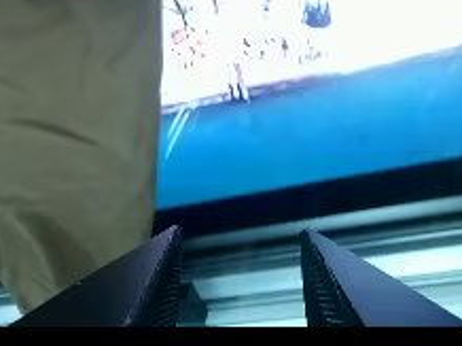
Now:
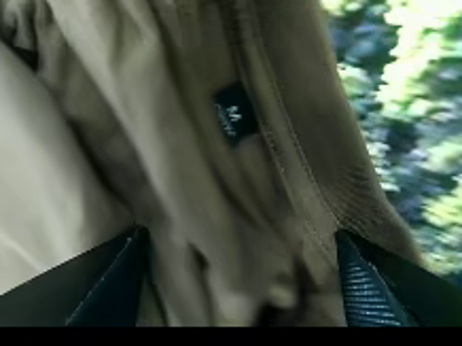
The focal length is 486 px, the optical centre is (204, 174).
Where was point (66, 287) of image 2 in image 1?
on the gripper
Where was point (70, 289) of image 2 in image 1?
on the gripper
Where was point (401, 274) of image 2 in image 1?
on the gripper
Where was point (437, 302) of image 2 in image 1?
on the gripper
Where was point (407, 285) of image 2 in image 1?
on the gripper
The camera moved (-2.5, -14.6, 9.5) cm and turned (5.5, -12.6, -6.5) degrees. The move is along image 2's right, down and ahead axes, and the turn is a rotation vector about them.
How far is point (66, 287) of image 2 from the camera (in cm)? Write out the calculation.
In image 1: it moves with the camera, so can't triangulate
Depth ≈ 12.1 cm
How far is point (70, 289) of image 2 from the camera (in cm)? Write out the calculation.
In image 1: it moves with the camera, so can't triangulate
Depth ≈ 12.1 cm
